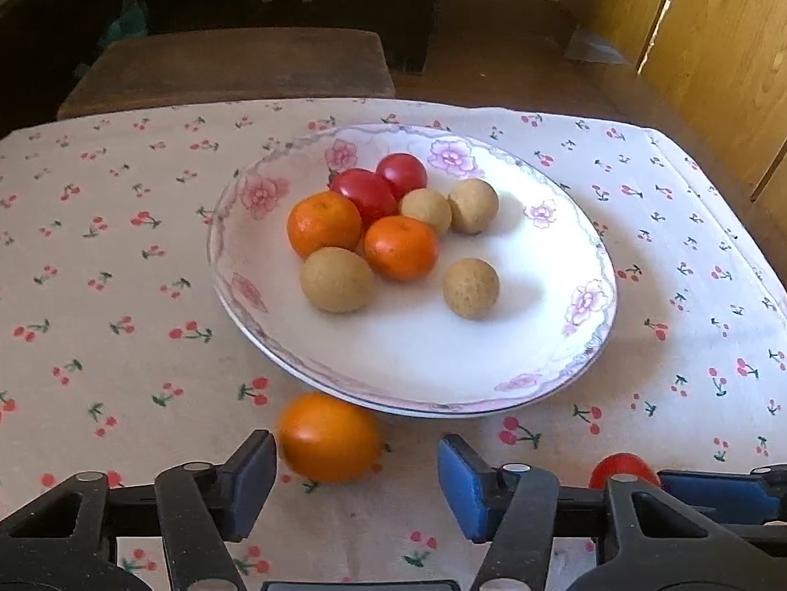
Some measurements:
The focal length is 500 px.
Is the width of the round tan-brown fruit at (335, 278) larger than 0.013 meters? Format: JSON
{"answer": true}
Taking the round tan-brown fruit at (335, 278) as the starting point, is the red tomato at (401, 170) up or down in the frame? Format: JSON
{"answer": "up"}
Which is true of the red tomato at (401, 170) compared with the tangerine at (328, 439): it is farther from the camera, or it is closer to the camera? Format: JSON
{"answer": "farther"}
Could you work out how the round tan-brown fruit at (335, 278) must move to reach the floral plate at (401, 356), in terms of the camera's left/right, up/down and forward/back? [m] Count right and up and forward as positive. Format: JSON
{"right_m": 0.03, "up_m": -0.03, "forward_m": 0.00}
